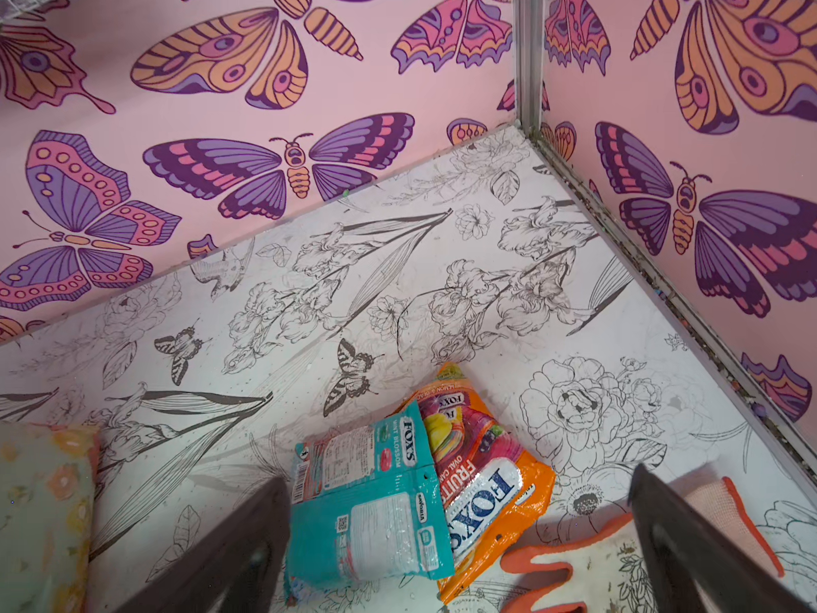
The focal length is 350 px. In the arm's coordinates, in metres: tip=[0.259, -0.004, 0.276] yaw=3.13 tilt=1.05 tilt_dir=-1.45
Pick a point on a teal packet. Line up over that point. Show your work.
Teal packet: pixel (370, 510)
Spot straight below the gripper: (515, 521)
Gap right in the image ~ -0.125 m
Gap up in the image ~ 0.009 m
Image right, in the arm's axes = (cos(yaw), sin(yaw)) = (cos(3.13), sin(3.13)) = (-1.000, 0.012)
Image up, in the arm's axes = (-sin(yaw), cos(yaw)) = (-0.012, -1.000)
Move = gap right * image right + gap up * image up = -0.125 * (-1.000, 0.012) + 0.009 * (-0.012, -1.000) = (0.125, -0.010) m
New position = tip + move = (0.259, -0.004) + (0.125, -0.010) = (0.384, -0.014) m
Length of the move = sqrt(0.125**2 + (-0.010)**2) = 0.125 m
Lined up before moving (within 0.02 m)? 0.125 >= 0.02, so no
